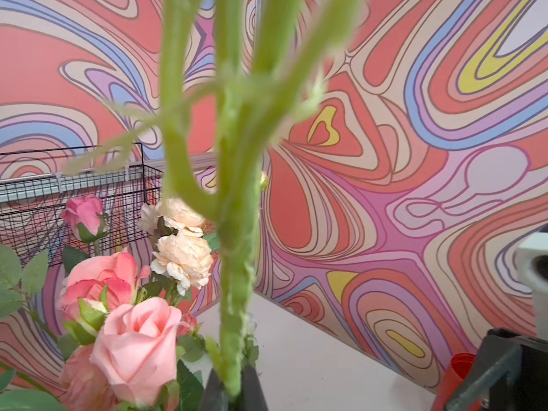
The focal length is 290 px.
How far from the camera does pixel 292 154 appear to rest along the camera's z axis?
0.885 meters

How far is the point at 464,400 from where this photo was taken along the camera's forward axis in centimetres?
19.6

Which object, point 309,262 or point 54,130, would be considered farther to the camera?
point 309,262

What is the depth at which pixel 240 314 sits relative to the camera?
0.075 metres

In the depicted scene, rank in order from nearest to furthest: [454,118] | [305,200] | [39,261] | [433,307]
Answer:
[39,261] < [454,118] < [433,307] < [305,200]

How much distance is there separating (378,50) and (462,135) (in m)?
0.243

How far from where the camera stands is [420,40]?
0.658 meters

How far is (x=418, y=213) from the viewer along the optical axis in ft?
2.376

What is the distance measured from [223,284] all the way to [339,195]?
77.3 centimetres

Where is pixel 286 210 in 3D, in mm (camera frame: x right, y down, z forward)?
(33, 16, 938)

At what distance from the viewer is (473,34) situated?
612 mm

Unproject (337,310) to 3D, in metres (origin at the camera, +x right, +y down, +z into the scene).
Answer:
(0.184, 0.297, 0.903)

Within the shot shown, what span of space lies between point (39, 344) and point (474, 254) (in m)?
0.934

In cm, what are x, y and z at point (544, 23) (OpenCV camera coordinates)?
(43.3, -27.6, 56.4)

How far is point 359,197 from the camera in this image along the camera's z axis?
793 millimetres

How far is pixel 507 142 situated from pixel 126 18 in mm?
772

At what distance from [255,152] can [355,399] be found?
30.04 inches

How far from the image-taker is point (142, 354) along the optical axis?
0.148 meters

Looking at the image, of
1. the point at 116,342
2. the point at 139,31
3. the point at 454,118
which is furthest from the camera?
the point at 454,118

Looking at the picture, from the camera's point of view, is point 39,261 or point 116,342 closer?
point 116,342

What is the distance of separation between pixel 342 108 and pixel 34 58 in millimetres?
660

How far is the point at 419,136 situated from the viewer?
692mm
